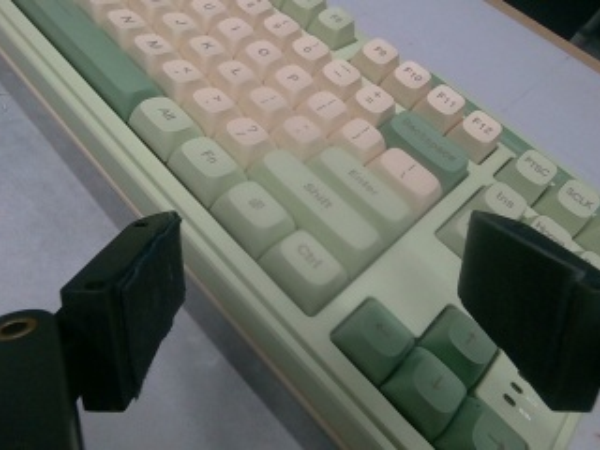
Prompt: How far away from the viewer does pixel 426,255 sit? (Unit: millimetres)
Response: 140

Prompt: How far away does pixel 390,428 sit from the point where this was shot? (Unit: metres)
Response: 0.105

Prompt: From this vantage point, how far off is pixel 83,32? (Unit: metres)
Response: 0.155

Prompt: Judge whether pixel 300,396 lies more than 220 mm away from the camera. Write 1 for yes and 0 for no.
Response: 0

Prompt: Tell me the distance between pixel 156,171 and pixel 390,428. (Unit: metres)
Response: 0.104

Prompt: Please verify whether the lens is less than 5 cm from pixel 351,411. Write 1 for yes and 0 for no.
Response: 0

